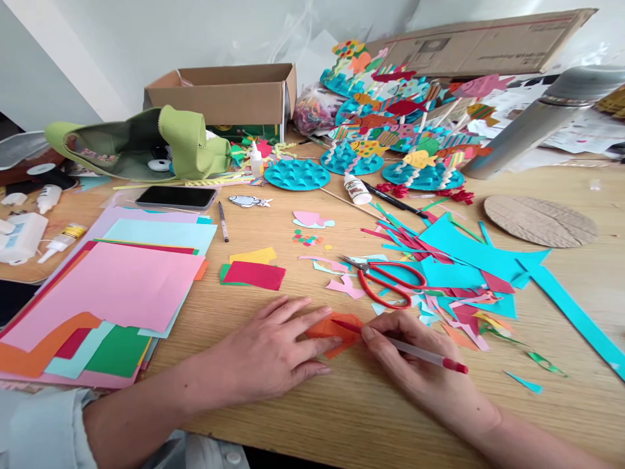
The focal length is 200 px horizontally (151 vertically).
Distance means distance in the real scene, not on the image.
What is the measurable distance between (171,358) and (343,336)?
0.706 ft

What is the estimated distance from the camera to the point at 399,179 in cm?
48.2

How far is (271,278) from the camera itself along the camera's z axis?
301 mm

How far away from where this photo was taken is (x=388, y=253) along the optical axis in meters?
0.363

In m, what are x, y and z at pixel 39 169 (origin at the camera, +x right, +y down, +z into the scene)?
(-0.617, -0.199, 0.325)

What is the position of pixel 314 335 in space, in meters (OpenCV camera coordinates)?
(0.000, 0.167, 0.263)

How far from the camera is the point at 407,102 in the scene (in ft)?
1.540

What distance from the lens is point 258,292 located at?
28.6 centimetres

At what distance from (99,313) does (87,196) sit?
0.410m

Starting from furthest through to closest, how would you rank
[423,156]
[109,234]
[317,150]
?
1. [317,150]
2. [423,156]
3. [109,234]

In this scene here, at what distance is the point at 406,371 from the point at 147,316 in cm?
29.7

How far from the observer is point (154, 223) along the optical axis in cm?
32.9

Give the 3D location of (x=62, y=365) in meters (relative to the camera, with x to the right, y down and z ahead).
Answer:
(-0.296, 0.211, 0.178)

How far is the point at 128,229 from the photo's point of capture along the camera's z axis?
0.312 meters

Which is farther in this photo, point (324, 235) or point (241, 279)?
point (324, 235)

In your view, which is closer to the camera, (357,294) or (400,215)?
(357,294)

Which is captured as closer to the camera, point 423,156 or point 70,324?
point 70,324

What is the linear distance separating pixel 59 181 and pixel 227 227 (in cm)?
48.5

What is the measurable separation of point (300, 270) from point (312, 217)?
14.0 centimetres

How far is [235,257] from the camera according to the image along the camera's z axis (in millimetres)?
318

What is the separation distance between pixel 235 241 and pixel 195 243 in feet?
0.224

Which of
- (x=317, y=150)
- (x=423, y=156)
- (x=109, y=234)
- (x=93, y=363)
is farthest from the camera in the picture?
(x=317, y=150)

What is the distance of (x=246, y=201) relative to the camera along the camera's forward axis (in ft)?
1.323
